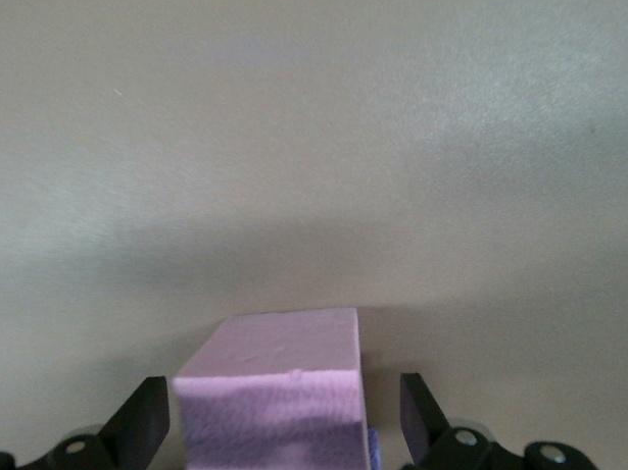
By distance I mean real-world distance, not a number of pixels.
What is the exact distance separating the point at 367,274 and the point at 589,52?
0.129 meters

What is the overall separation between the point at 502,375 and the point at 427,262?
63mm

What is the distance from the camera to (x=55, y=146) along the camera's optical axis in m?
0.184

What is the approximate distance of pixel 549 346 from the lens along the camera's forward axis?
175 mm

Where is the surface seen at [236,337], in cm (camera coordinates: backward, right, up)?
(-15.8, -3.1, -4.1)

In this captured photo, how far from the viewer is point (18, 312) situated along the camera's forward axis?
0.197 m

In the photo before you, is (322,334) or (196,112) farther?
(196,112)

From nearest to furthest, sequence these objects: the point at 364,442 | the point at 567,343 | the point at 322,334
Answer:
the point at 364,442 → the point at 322,334 → the point at 567,343

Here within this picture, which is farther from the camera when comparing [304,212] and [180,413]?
[304,212]

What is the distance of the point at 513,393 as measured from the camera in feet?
0.589

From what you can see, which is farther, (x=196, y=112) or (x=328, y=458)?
(x=196, y=112)

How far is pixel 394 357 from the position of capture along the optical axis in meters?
0.183

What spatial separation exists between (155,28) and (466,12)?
0.133 m

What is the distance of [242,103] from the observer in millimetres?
174

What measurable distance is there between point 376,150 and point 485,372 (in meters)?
0.113

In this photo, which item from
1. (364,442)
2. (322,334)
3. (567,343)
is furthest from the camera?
(567,343)

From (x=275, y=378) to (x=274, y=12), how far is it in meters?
0.147

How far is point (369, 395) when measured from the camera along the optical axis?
0.610ft

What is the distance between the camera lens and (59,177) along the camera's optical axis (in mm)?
186

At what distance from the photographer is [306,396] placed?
12.1 centimetres

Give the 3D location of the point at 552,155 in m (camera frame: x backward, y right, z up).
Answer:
(-0.165, 0.100, 0.033)

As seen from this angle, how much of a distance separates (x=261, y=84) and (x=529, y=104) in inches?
4.46

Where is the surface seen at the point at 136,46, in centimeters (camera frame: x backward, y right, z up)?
(-17.5, -7.9, 8.4)
